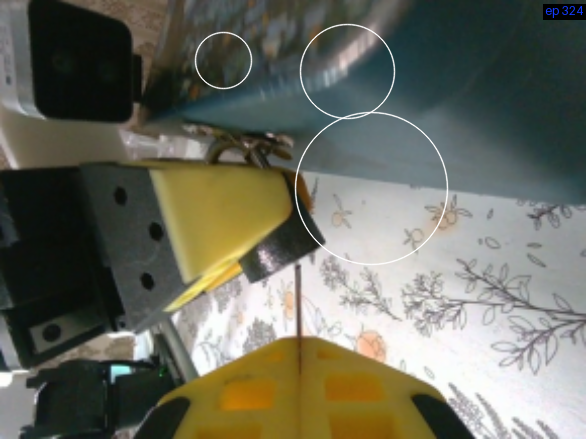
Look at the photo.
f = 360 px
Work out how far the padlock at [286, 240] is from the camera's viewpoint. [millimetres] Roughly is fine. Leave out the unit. 116
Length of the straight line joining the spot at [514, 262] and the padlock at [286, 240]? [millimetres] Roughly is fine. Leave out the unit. 72
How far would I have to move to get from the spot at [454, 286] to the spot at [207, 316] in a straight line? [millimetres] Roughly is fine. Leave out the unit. 279
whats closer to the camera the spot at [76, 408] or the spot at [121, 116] spot at [121, 116]
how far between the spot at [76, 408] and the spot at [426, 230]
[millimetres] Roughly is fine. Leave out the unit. 404
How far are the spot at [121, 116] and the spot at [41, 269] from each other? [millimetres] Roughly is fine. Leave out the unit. 72
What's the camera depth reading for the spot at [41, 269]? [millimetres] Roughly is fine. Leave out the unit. 118
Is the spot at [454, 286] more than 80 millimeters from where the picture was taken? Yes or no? yes
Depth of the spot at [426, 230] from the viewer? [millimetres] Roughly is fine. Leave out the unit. 140
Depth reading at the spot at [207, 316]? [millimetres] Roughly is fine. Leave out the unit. 355
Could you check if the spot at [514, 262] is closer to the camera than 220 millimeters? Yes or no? yes
